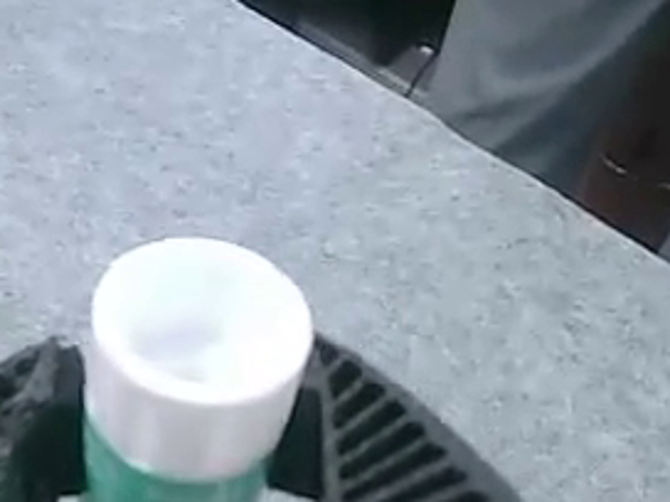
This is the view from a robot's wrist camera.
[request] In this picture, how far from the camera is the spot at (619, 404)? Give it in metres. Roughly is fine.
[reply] Estimated at 0.45 m.
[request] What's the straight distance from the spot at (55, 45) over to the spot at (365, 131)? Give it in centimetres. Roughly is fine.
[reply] Around 16 cm.
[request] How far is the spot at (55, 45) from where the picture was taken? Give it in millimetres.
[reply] It's 526 mm away.
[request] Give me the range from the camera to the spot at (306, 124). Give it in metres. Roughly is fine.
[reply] Approximately 0.53 m.
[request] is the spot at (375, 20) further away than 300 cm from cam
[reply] no
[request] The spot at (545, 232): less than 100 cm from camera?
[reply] yes
